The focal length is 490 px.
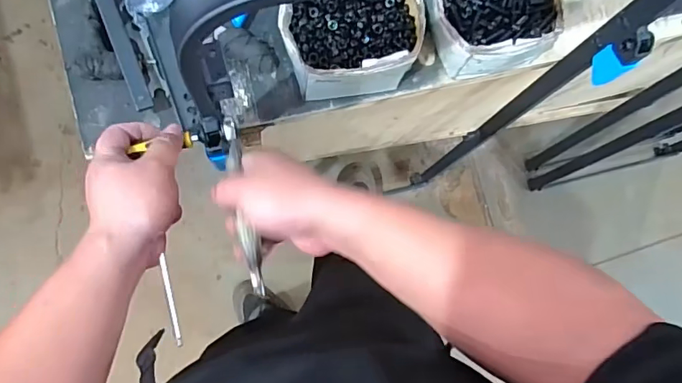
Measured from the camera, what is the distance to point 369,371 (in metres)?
0.306

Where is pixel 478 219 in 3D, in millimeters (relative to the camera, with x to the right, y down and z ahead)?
(413, 85, 1454)

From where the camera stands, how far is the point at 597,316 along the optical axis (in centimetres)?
31.1

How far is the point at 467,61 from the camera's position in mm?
608

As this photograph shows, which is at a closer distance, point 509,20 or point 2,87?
point 509,20

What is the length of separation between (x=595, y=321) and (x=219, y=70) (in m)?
0.336

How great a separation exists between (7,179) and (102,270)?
115.2cm

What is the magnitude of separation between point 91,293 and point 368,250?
0.202 meters

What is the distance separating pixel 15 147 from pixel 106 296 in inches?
45.28

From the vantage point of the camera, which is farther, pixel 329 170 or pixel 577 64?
pixel 329 170

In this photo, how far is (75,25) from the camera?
572mm

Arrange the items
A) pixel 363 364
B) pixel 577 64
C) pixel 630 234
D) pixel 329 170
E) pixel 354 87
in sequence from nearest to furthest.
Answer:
1. pixel 363 364
2. pixel 354 87
3. pixel 577 64
4. pixel 329 170
5. pixel 630 234

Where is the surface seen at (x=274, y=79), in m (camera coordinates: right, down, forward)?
(-0.085, -0.143, 0.620)

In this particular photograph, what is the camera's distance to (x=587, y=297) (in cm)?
31.4

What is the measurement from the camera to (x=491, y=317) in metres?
0.336

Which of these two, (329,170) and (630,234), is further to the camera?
(630,234)

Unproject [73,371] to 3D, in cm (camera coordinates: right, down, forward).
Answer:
(-18.0, 12.1, 32.7)

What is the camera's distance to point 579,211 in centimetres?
144.9

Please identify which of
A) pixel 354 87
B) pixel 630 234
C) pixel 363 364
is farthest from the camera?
pixel 630 234

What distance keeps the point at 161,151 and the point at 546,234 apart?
1.303 metres

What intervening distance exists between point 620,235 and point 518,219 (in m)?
0.366

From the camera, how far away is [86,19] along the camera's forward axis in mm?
574

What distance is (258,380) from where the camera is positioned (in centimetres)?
32.2
